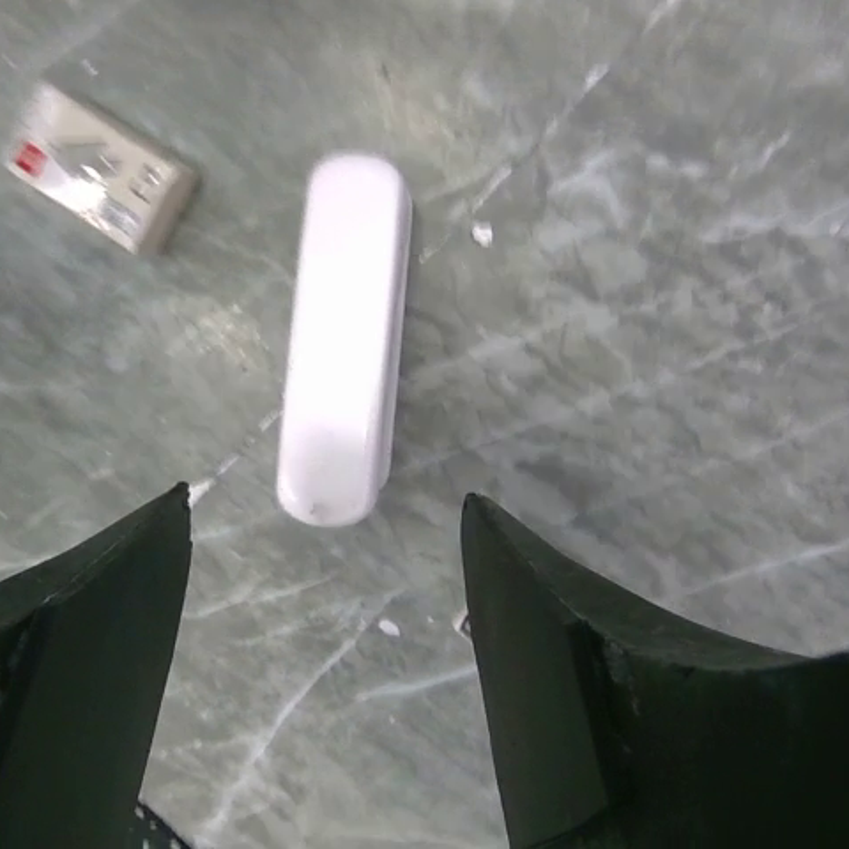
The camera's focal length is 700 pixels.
<question>What side-to-side motion aligns the claw with the small beige box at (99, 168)?</question>
<answer>Left 75 millimetres.</answer>
<question>How much reach is still needed along the approach axis to get level with the small beige box?</question>
<answer>123 millimetres.</answer>
